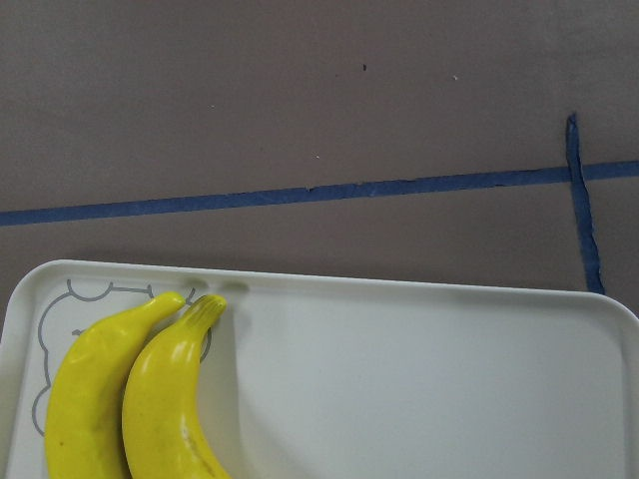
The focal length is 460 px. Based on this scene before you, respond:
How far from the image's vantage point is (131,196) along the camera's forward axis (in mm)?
312

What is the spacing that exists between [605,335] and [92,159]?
0.343 meters

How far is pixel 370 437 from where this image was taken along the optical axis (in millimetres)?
266

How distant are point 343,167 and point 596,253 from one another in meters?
0.161

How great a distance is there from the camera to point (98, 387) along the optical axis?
0.849ft

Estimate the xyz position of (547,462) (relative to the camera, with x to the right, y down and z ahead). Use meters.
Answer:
(0.125, 0.122, 0.255)

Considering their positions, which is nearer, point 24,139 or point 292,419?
point 292,419

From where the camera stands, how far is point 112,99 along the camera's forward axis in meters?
0.328

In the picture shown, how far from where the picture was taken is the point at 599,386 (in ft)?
0.851

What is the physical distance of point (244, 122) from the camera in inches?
12.37

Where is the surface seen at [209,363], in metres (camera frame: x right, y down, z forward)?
(-0.068, 0.074, 0.284)

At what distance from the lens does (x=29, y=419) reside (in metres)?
0.288

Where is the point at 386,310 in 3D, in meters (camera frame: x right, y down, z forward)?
(0.040, 0.041, 0.279)

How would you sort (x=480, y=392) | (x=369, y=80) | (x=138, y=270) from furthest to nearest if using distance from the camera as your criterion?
(x=369, y=80) → (x=138, y=270) → (x=480, y=392)

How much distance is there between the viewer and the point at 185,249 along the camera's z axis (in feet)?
0.989

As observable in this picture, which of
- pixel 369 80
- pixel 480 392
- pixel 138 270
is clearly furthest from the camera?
pixel 369 80

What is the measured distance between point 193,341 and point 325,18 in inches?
9.19

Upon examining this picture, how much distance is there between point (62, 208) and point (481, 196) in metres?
0.277

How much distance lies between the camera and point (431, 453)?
26.2cm

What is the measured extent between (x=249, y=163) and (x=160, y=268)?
8.9 cm

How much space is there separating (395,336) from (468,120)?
0.479ft

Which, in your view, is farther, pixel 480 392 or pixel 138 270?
pixel 138 270

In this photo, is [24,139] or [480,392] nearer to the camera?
[480,392]
